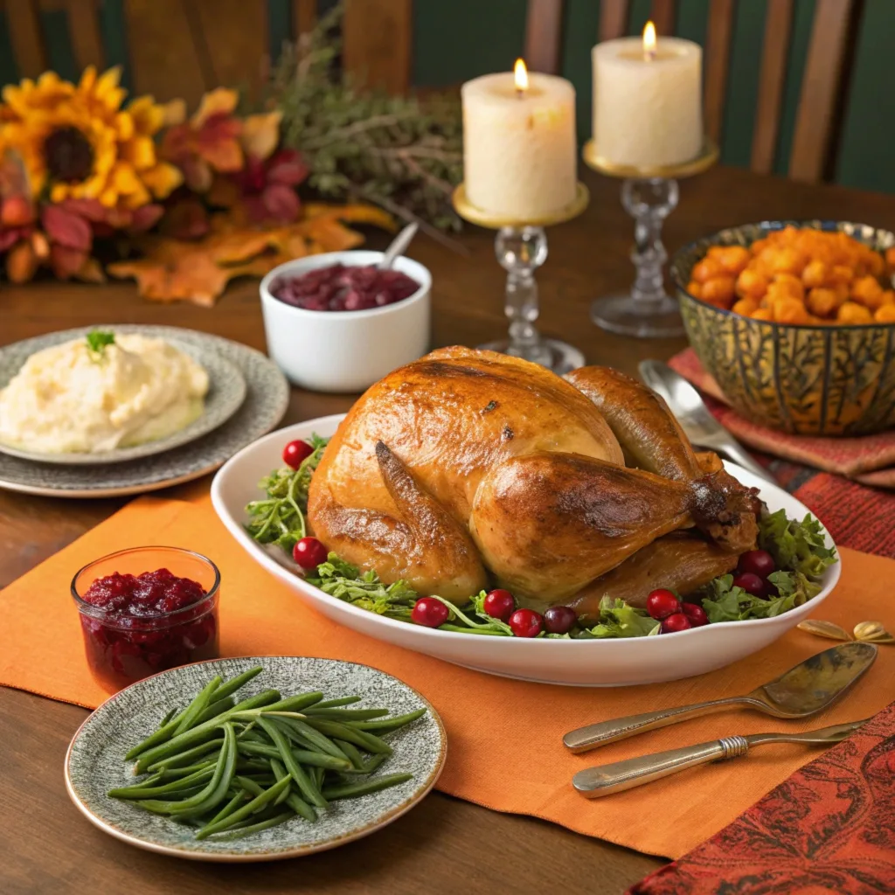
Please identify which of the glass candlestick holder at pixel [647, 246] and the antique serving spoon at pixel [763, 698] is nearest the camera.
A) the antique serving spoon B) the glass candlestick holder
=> A
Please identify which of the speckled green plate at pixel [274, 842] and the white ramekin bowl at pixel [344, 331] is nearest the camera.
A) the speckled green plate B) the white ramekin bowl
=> A
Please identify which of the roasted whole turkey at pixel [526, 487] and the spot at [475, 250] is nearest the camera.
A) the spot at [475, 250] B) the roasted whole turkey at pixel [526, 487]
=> B
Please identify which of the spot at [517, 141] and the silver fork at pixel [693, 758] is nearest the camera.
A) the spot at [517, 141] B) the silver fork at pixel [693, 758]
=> B
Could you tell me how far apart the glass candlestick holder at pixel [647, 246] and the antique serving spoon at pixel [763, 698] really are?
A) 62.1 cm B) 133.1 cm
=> A
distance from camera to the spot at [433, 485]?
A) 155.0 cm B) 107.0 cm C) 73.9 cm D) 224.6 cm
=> B
